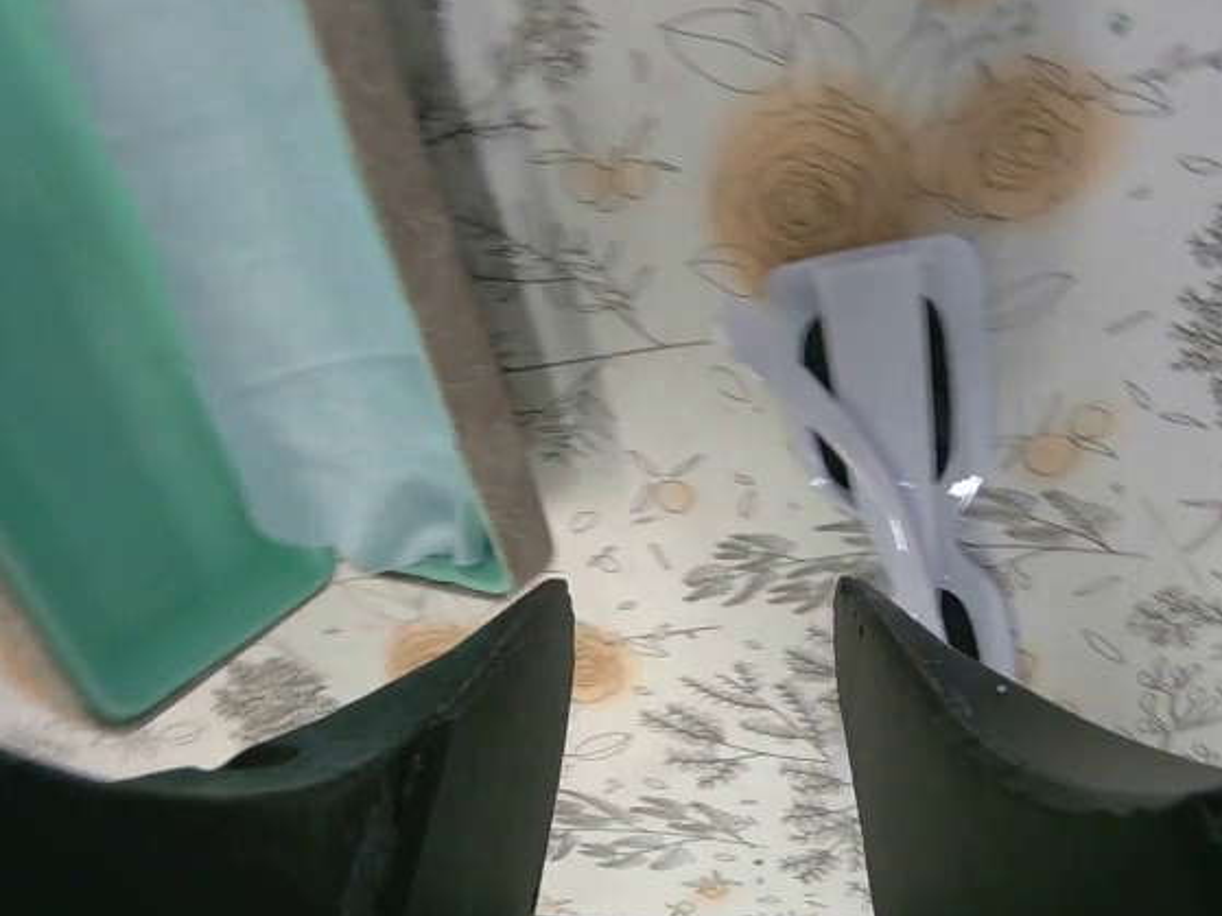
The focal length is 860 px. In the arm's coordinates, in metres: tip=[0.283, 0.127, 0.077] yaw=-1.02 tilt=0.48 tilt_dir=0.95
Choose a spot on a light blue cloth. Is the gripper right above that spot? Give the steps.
Light blue cloth: at (197, 60)
Going straight down, the gripper lands at: (754, 463)
Gap right in the image: about -0.109 m
Gap up in the image: about 0.088 m
Image right, in the arm's axes = (cos(yaw), sin(yaw)) = (cos(-1.02), sin(-1.02)) = (0.523, -0.852)
Image up, in the arm's axes = (-sin(yaw), cos(yaw)) = (0.852, 0.523)
Move = gap right * image right + gap up * image up = -0.109 * (0.523, -0.852) + 0.088 * (0.852, 0.523) = (0.018, 0.139) m
New position = tip + move = (0.283, 0.127) + (0.018, 0.139) = (0.301, 0.266) m
Length of the move = sqrt(0.018^2 + 0.139^2) = 0.140 m
Lined up (within 0.02 m)? 0.140 >= 0.02, so no
